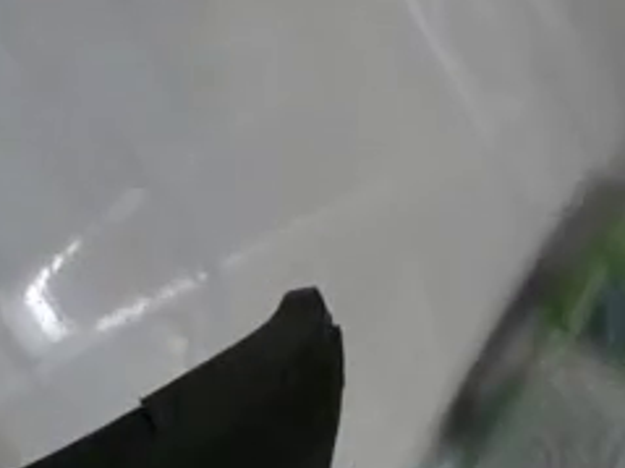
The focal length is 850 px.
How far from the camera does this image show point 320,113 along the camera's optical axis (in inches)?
7.86

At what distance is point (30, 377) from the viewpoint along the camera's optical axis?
30.6 cm

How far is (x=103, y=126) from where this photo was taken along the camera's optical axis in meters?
0.236

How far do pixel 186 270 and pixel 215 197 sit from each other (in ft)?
0.091

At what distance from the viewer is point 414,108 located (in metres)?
0.186

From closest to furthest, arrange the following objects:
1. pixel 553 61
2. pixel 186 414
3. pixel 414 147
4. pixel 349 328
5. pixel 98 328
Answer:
pixel 186 414, pixel 553 61, pixel 414 147, pixel 349 328, pixel 98 328

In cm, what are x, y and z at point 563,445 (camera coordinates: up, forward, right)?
(-3.0, 11.5, 3.5)

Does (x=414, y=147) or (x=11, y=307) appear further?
(x=11, y=307)

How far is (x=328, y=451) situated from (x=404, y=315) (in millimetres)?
117

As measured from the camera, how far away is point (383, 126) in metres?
0.192

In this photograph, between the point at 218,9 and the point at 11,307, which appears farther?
the point at 11,307

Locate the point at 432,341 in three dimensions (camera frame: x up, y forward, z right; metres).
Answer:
(-0.027, 0.214, 0.031)

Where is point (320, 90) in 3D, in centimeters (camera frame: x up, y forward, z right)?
(3.3, 19.7, 0.3)

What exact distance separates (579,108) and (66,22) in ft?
0.433

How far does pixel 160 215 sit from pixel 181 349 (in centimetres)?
4.4

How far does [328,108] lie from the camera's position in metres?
0.198

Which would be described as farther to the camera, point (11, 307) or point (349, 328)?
point (11, 307)

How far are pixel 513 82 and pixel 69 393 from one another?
19.4 centimetres

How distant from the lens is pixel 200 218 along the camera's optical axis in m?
0.234

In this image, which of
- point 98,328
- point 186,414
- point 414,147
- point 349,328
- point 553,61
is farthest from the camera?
point 98,328

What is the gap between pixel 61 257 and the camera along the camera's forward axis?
27.0 centimetres

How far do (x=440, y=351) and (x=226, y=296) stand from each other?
0.208 ft

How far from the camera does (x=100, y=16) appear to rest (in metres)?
0.220
